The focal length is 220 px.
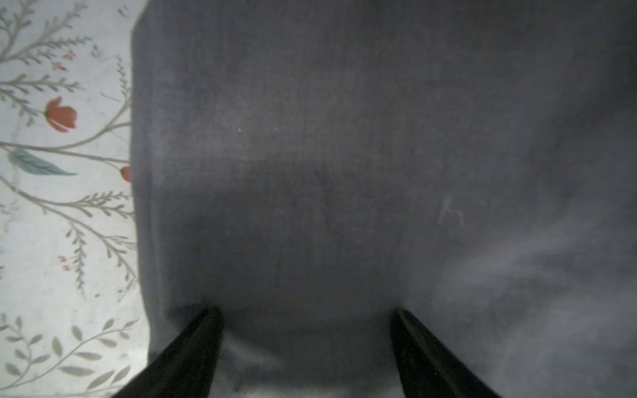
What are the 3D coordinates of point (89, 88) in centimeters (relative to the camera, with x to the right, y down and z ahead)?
(-8.6, -3.9, 8.6)

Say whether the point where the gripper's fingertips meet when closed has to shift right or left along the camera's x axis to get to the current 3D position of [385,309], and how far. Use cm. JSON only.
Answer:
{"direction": "right", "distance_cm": 3.1}

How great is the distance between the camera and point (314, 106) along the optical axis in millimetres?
83

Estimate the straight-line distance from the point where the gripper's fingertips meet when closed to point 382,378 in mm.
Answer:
42

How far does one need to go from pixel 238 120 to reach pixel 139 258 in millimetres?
71

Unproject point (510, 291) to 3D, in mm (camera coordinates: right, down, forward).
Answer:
(85, 38, 95)

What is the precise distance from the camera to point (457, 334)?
9.8 cm

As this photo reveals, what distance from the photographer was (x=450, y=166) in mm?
84

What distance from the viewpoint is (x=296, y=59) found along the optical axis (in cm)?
7.9

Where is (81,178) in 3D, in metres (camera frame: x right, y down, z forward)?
(-0.092, -0.006, 0.090)

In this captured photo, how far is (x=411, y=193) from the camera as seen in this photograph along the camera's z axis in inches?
3.33

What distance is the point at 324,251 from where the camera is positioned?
0.090m

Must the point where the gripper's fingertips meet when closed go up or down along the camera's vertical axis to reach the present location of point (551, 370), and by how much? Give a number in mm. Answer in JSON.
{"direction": "down", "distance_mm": 25}

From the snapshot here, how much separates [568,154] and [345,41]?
95 mm

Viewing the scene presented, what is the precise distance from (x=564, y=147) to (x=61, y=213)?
201 millimetres

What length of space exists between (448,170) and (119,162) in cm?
12.9

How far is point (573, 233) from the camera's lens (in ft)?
0.294

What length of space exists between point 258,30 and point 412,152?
6.9 cm

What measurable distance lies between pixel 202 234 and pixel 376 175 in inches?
2.78

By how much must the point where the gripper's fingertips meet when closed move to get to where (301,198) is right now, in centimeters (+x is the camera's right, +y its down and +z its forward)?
(-0.4, -5.0, -1.0)

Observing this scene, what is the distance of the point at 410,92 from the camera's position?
85 millimetres

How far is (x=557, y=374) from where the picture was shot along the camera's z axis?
4.11 inches
